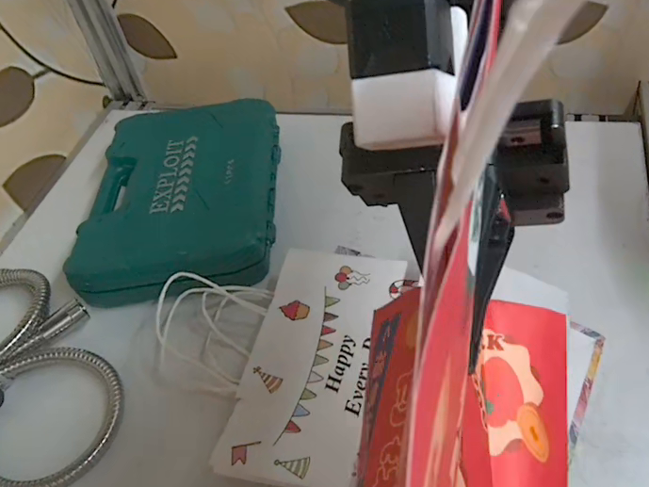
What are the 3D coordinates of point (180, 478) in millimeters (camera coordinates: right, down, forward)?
(-111, 175, 525)

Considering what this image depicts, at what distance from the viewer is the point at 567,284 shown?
1.865 ft

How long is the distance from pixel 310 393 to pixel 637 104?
54.1cm

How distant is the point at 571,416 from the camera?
482 millimetres

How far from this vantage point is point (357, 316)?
22.18 inches

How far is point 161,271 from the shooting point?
62.6 cm

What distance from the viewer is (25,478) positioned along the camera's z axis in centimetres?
55.1

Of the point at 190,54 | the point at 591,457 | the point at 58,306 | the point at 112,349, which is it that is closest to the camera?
the point at 591,457

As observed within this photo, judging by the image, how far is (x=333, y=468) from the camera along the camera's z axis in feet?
1.57

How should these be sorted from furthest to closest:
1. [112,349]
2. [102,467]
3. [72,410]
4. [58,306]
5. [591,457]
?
1. [58,306]
2. [112,349]
3. [72,410]
4. [102,467]
5. [591,457]

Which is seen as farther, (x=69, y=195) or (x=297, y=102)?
(x=297, y=102)

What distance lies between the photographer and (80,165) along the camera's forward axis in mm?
835

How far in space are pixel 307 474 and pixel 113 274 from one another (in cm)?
27.1

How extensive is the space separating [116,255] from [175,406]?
15.1cm

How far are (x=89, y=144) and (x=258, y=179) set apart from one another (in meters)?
0.31

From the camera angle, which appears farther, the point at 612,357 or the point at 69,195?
the point at 69,195

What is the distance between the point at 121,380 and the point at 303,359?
17.3 cm

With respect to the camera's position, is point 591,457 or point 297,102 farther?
point 297,102

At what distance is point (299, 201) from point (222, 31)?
30.0 cm

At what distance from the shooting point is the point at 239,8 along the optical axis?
33.38 inches

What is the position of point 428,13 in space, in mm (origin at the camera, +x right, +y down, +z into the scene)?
(36, -73, 210)

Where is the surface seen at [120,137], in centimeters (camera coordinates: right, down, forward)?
(-22.9, -11.4, 76.0)

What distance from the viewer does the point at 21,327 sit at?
617mm
